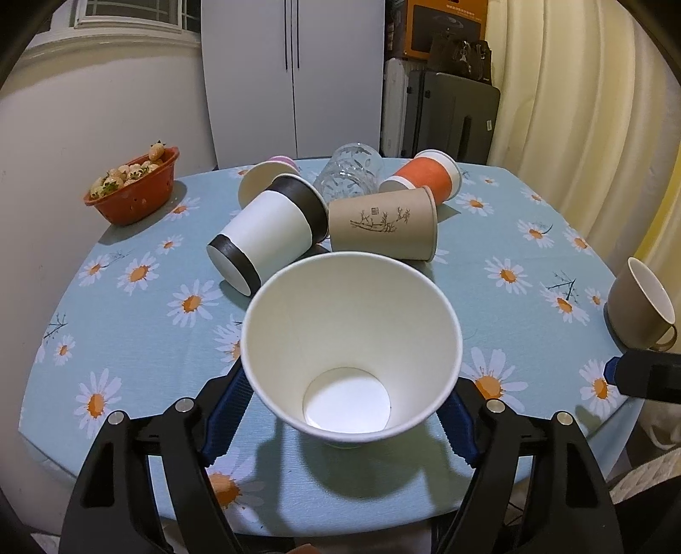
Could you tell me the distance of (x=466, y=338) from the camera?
0.603 ft

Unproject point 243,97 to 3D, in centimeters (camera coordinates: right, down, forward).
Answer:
(-55.2, -105.0, 112.1)

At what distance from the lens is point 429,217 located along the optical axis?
0.640 feet

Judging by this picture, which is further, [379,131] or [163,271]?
[379,131]

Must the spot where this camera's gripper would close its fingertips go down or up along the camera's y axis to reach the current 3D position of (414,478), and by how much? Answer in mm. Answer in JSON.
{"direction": "down", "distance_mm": 76}

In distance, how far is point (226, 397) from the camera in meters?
0.08

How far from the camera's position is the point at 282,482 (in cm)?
11.5

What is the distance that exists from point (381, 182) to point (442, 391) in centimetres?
24.4

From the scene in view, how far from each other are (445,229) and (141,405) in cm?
34.3

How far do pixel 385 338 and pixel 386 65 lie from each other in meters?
1.59

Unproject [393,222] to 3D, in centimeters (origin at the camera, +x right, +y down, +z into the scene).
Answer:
(4.1, -5.0, 20.2)

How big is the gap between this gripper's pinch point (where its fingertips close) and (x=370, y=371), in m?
0.02

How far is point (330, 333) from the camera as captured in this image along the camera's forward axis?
0.421 feet

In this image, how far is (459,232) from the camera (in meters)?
0.28

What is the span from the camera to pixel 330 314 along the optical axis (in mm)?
122

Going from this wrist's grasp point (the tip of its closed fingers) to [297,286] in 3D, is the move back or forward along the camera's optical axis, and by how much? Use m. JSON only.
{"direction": "back", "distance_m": 0.022}

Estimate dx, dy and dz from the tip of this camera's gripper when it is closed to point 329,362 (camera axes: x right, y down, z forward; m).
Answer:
(-0.006, 0.007, 0.009)

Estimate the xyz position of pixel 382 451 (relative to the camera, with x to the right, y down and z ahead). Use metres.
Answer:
(0.024, 0.097, 0.130)

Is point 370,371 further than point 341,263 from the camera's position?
Yes

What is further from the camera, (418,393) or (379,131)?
(379,131)

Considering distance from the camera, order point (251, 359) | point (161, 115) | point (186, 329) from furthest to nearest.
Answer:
point (161, 115) > point (186, 329) > point (251, 359)

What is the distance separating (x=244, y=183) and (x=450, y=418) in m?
0.27

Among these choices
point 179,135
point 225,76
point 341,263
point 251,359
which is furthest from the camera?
point 225,76

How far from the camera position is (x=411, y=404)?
10.1 centimetres

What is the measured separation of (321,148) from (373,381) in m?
1.57

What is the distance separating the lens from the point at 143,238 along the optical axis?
0.28 meters

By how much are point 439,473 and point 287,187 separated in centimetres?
23.3
